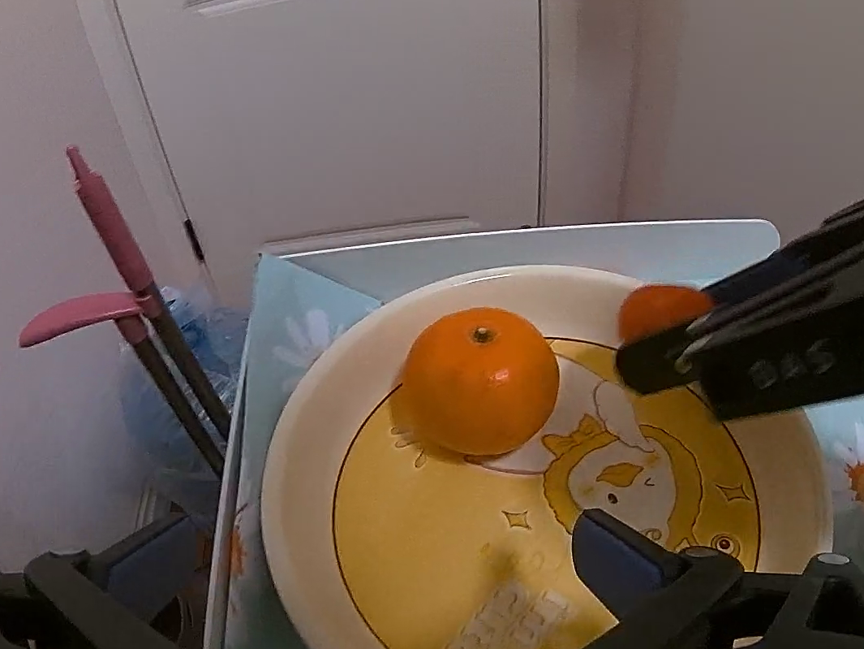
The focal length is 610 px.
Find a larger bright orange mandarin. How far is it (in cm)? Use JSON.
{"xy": [479, 381], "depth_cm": 20.6}
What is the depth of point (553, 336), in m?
0.262
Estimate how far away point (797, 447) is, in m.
0.183
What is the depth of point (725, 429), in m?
0.221
